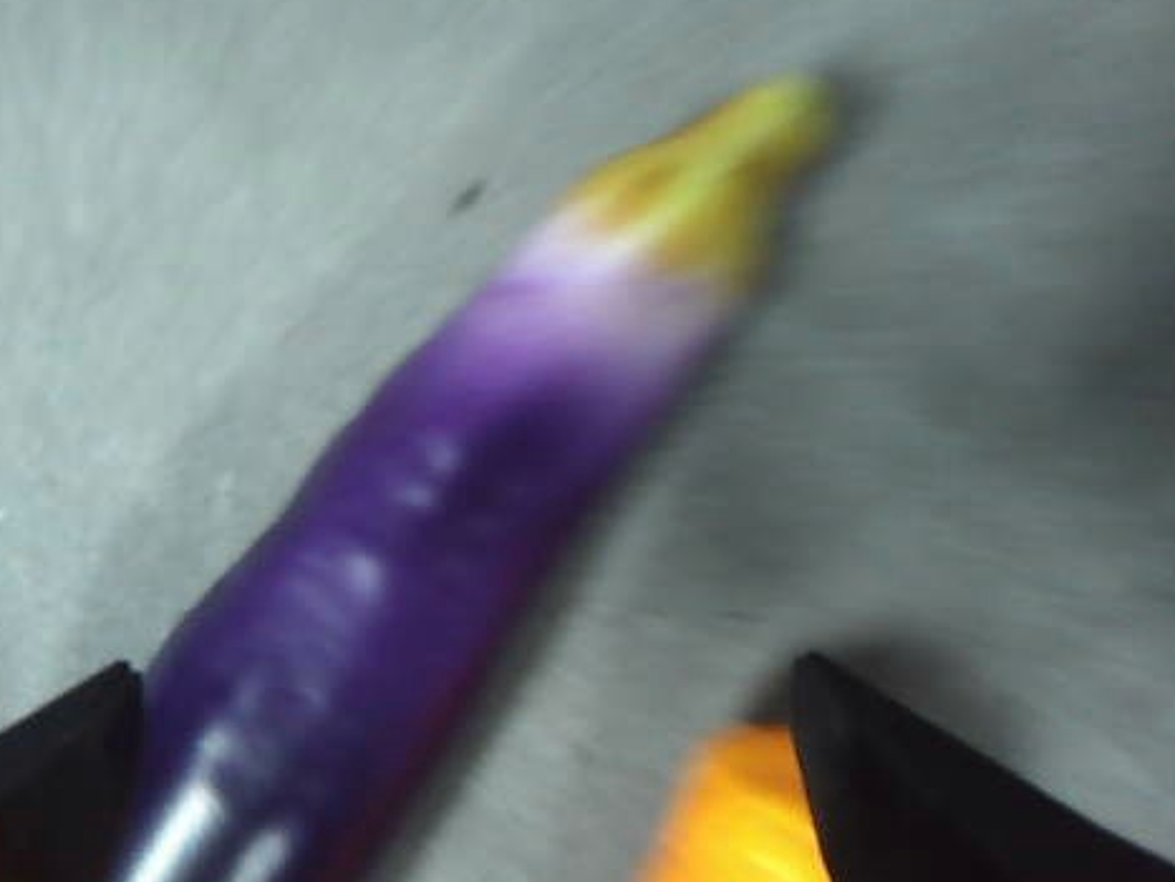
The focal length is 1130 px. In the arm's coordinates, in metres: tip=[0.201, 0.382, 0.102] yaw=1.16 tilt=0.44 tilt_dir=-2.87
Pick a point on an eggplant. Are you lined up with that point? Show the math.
Eggplant: at (308, 691)
Where the gripper would land: (592, 584)
Error right in the image ≈ -0.040 m
Error up in the image ≈ -0.015 m
Image right, in the arm's axes = (cos(yaw), sin(yaw)) = (cos(1.16), sin(1.16)) = (0.399, 0.917)
Image up, in the arm's axes = (-sin(yaw), cos(yaw)) = (-0.917, 0.399)
Move = error right × image right + error up × image up = -0.040 × (0.399, 0.917) + (-0.015) × (-0.917, 0.399) = (-0.002, -0.043) m
New position = tip + move = (0.201, 0.382) + (-0.002, -0.043) = (0.199, 0.339) m
Distance to move = √((-0.002)² + (-0.043)²) = 0.043 m
Lined up (within 0.02 m)? 0.043 ≥ 0.02, so no
